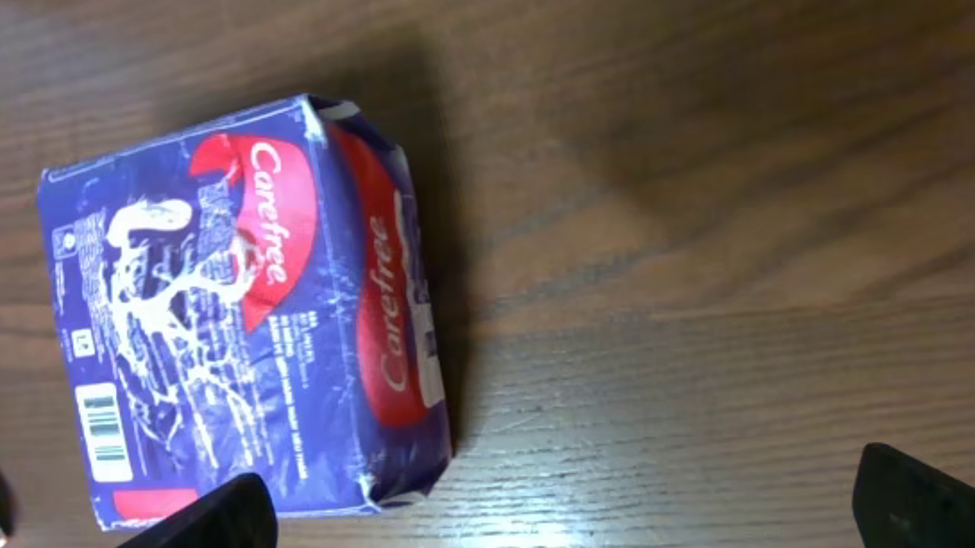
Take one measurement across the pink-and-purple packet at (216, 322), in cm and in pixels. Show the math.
Real size ≈ 12.2 cm
Edges: (60, 345), (427, 291)
Size in pixels = √((427 - 60)² + (345 - 291)²) = 371 px
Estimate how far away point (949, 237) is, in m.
0.17
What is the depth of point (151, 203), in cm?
17.6
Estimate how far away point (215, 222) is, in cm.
17.0
